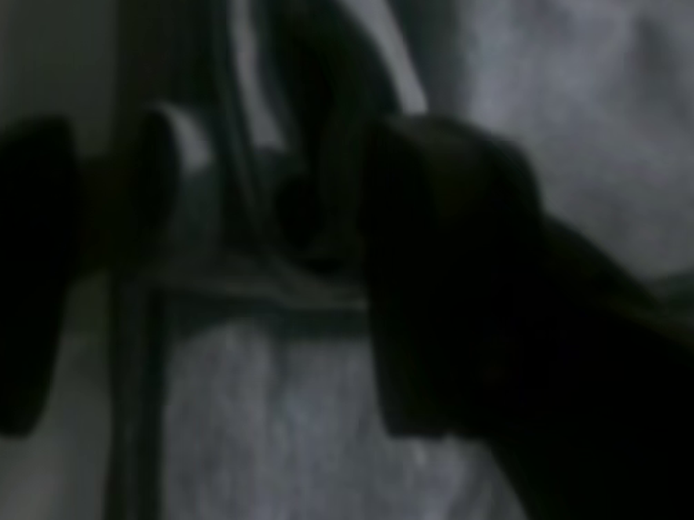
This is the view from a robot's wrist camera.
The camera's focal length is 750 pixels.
What's the camera's distance to the point at (x=111, y=327)?
Maybe 11.6 cm.

how far is the point at (x=163, y=87) from the point at (x=145, y=366) in real life
About 4.5 cm apart.

Give me the direct distance from the point at (x=124, y=279) to the point at (x=457, y=15).
It comes to 7.3 cm.

Depth reading at the point at (x=145, y=366)?
That's 11.8 cm.

Under 5 cm from the camera, the point at (x=130, y=116)? Answer yes or no.
no

Tell me the distance from the viewpoint to the point at (x=163, y=87).
Close to 11.7 cm.

Let me know the depth of the point at (x=287, y=317).
It's roughly 12.7 cm from the lens.

The point at (x=124, y=279) — depth?
Depth: 11.7 cm.

